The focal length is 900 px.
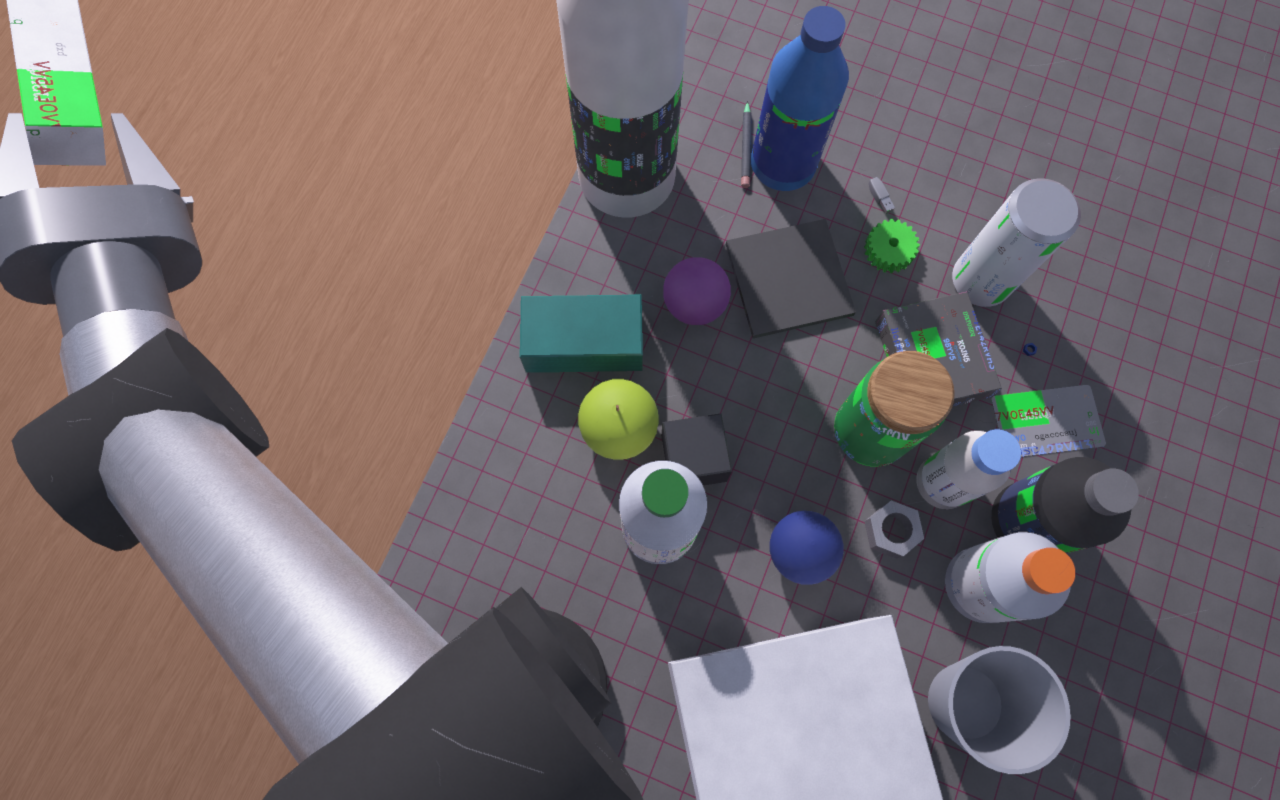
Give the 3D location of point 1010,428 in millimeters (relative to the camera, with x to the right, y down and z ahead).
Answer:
(310, 24, 757)

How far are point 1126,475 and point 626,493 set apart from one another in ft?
1.105

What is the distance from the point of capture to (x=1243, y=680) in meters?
0.703

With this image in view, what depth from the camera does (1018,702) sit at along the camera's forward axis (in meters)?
0.672

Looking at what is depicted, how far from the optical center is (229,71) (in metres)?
1.896

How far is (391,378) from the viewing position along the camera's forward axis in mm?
1714

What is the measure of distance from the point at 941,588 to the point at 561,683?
1.486 feet

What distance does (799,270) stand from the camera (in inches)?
31.00

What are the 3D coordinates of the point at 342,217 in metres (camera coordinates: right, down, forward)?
(-0.594, -0.364, 1.805)

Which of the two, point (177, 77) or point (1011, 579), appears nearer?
point (1011, 579)

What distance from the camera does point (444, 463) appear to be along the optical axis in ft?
2.457

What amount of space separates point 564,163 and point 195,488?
59.19 inches

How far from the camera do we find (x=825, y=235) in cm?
79.6

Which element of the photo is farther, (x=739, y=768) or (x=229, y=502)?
(x=739, y=768)

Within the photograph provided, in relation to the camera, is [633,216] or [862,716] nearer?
[862,716]

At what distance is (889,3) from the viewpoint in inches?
34.36

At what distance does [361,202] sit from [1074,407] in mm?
1458
